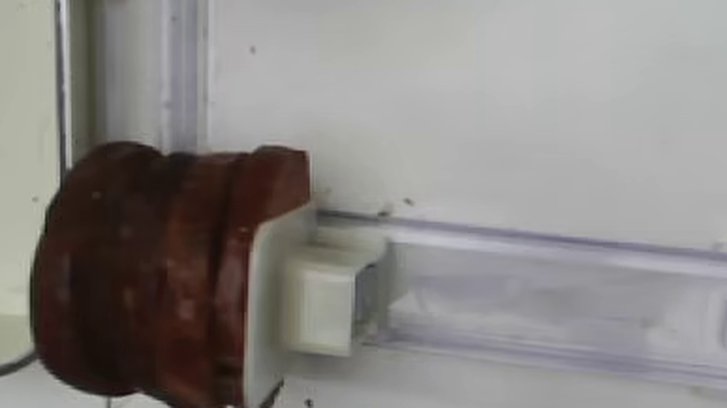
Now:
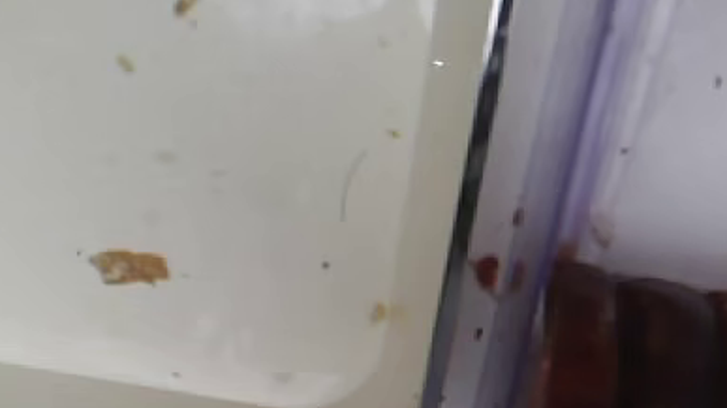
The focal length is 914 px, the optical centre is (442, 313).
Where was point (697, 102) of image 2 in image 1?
[243, 64]
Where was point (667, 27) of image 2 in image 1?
[214, 18]
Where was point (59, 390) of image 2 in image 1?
out of view
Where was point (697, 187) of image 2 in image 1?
[258, 122]
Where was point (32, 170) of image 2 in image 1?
out of view
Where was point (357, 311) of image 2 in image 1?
hidden
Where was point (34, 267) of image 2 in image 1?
out of view
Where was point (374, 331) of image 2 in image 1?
hidden
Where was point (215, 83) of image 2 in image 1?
out of view
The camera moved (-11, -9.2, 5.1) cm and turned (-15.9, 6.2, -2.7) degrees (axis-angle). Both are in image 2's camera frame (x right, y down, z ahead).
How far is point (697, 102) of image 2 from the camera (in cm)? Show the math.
Same point in image 1: (243, 64)
Lens distortion: small
Corrected for the turn = (243, 64) rotated by (15.9, -6.2, 2.7) degrees = (123, -267)
Parallax in x = 123 - 697 = -574 px
Pixels from centre = 123 - 442 = -319 px
Depth = (focal length · move right - pixels from centre · move ahead) / parallax = (914 · (-11) - (-319) · 5.1) / (-574) = (-10054 - (-1626.9)) / (-574) = -8427.1 / (-574) = 14.7 cm
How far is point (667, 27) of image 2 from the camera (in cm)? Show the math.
Same point in image 1: (214, 18)
Lens distortion: small
Corrected for the turn = (214, 18) rotated by (15.9, -6.2, 2.7) degrees = (85, -333)
Parallax in x = 85 - 667 = -582 px
Pixels from centre = 85 - 442 = -357 px
Depth = (focal length · move right - pixels from centre · move ahead) / parallax = (914 · (-11) - (-357) · 5.1) / (-582) = (-10054 - (-1820.7)) / (-582) = -8233.3 / (-582) = 14.1 cm
